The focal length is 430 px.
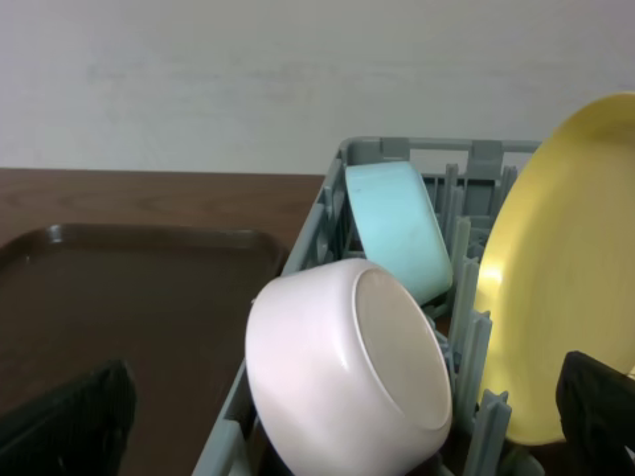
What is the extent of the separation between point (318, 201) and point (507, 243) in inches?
5.65

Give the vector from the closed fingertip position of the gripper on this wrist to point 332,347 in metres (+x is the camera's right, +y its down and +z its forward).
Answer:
(0.002, 0.009, 0.076)

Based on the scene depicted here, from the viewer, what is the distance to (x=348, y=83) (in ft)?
1.803

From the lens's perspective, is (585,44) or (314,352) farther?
(585,44)

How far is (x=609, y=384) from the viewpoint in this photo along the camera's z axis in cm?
7.3

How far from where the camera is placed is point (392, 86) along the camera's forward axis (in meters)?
0.542

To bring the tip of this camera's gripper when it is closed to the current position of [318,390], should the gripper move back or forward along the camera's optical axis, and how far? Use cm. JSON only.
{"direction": "forward", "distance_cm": 7.2}

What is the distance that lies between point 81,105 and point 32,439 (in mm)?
666

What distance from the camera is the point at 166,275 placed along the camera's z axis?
41.6 centimetres

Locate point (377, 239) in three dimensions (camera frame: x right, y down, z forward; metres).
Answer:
(0.039, 0.001, 0.278)

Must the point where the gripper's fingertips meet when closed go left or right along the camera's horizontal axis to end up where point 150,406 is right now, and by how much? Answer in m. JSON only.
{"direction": "left", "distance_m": 0.115}

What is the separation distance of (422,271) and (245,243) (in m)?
0.220

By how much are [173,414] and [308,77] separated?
0.430m

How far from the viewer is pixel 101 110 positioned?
625mm

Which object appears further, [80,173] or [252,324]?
[80,173]

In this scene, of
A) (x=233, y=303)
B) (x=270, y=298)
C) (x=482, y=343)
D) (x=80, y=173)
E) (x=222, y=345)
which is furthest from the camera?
(x=80, y=173)

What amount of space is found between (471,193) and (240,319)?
267 millimetres

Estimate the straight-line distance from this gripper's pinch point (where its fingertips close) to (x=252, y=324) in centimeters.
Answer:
10.2

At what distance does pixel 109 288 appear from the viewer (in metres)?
0.403

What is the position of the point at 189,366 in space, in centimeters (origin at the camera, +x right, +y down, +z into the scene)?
(-9.2, 9.4, 31.6)

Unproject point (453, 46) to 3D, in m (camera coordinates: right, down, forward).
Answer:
(0.164, -0.231, 0.508)

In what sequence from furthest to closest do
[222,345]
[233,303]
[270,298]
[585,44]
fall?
[585,44]
[233,303]
[222,345]
[270,298]

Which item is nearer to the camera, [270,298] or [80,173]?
[270,298]

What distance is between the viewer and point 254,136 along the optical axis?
60.6cm

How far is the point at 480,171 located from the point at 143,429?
0.374 metres

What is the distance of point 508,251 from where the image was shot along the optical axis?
0.307m

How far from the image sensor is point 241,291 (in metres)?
0.388
